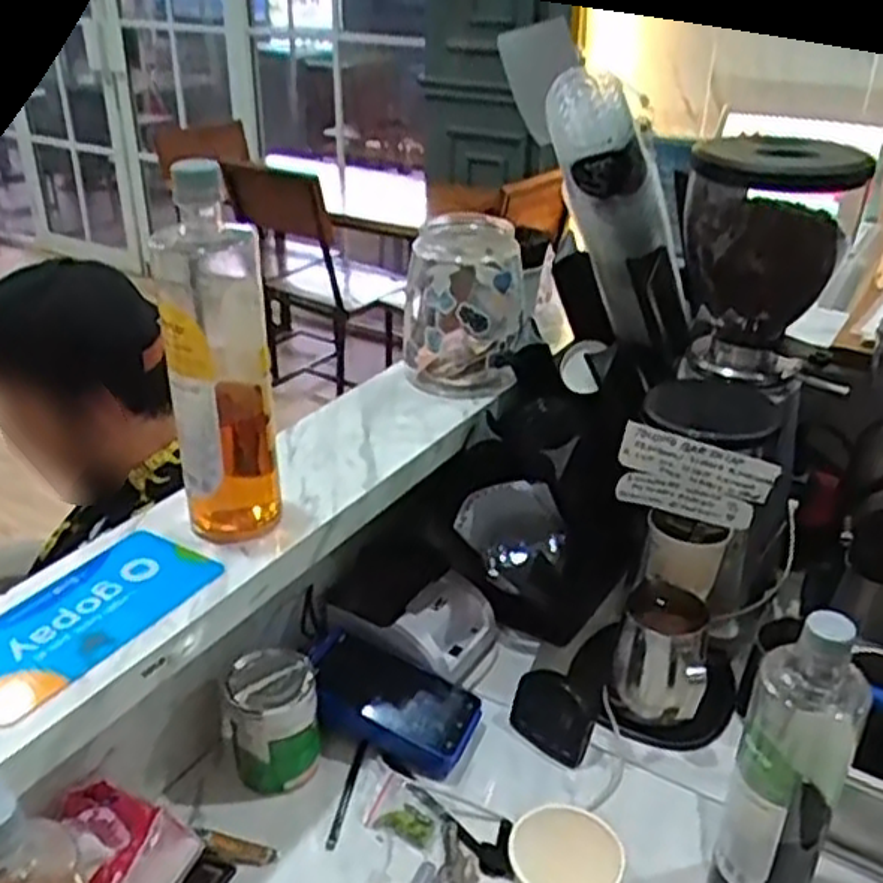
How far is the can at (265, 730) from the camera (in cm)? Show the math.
Opposite edges: (264, 648), (275, 795)
Real size ≈ 12.7 cm
Size in the image = √((275 - 264)² + (795 - 648)²) = 147 px
Focal length ≈ 900 px
Depth = focal length × real size / size in the image = 900 × 12.7 / 147 = 77.8 cm
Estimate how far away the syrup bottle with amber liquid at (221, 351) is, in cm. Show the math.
Opposite edges: (192, 157), (228, 541)
Real size ≈ 27.5 cm
Size in the image = √((228 - 192)² + (541 - 157)²) = 386 px
Depth = focal length × real size / size in the image = 900 × 27.5 / 386 = 64.1 cm
